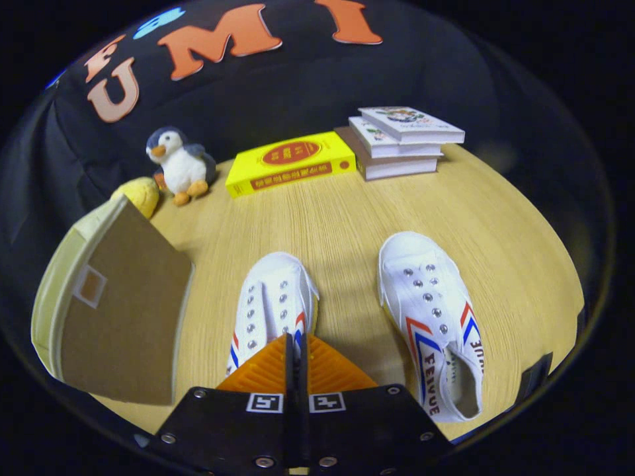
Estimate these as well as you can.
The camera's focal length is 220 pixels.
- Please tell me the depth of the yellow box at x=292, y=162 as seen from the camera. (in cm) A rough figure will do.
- 41 centimeters
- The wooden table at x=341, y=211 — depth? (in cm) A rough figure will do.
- 33 centimeters
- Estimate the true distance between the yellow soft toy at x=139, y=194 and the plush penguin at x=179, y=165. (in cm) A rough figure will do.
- 14 centimeters
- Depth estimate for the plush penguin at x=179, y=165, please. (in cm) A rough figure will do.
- 40 centimeters
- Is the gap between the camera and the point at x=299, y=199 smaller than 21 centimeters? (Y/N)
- N
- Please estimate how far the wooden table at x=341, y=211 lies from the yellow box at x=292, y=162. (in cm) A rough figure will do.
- 17 centimeters
